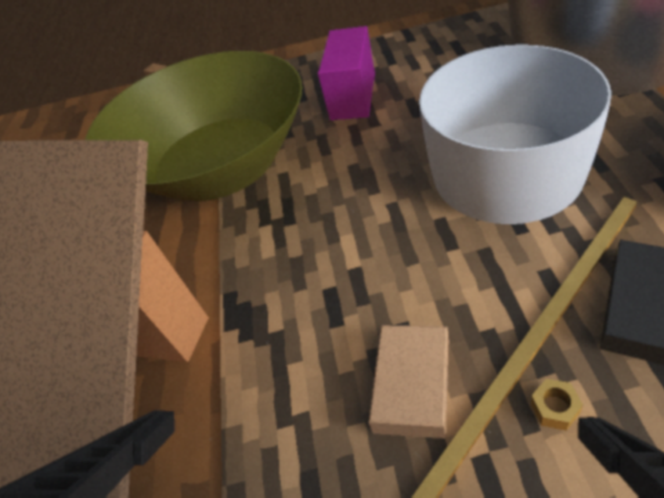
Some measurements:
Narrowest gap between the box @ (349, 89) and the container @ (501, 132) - 7.4 centimetres
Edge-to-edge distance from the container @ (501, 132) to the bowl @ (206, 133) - 9.1 centimetres
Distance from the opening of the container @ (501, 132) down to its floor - 5.9 centimetres
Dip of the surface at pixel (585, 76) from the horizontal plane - 89°
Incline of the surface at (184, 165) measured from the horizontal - 0°
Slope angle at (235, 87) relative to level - 54°
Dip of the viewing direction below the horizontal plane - 47°
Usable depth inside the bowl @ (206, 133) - 4.5 centimetres
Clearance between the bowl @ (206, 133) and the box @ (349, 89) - 1.5 centimetres
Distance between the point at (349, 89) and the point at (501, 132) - 12.3 centimetres
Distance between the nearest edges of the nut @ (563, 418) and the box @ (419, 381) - 4.0 centimetres
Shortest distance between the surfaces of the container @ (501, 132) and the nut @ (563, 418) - 10.8 centimetres
